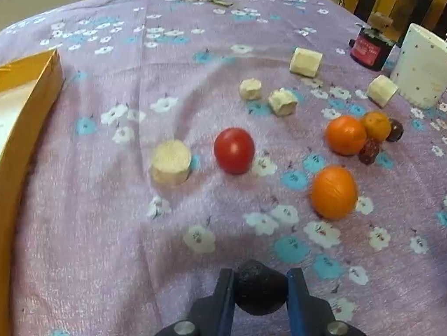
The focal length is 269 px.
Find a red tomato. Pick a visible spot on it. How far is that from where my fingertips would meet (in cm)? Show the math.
Where the fingertips would meet: at (258, 276), depth ≈ 13.1 cm
Red tomato: at (233, 149), depth ≈ 17.9 cm
Forward = object depth - fingertip depth = 17.9 - 13.1 = 4.8 cm
Right of the fingertips ≈ -1.7 cm
Down from the fingertips ≈ -7.3 cm
Straight-line distance = √(forward² + right² + down²) = √(4.8² + (-1.7)² + (-7.3)²) = 8.9 cm
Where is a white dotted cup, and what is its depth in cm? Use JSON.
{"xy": [427, 67], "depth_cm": 27.1}
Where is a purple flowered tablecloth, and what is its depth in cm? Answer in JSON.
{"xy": [110, 238], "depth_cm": 14.9}
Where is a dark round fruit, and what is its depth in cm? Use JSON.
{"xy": [261, 285], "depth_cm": 11.2}
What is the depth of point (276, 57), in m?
0.30
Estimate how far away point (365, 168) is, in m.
0.23
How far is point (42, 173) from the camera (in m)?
0.16
